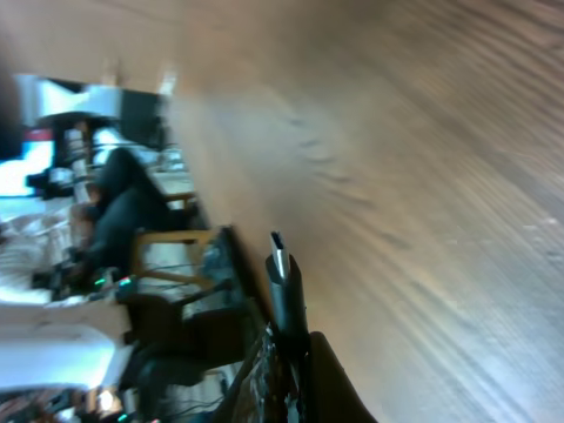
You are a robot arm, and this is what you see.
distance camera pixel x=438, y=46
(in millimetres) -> 243 mm
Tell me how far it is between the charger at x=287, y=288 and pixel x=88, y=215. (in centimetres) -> 199.1 cm
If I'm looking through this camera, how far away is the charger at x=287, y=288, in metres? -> 0.087 m
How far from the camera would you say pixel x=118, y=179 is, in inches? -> 76.6 in
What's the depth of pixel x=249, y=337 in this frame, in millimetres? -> 423 mm
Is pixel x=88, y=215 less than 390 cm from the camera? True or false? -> True
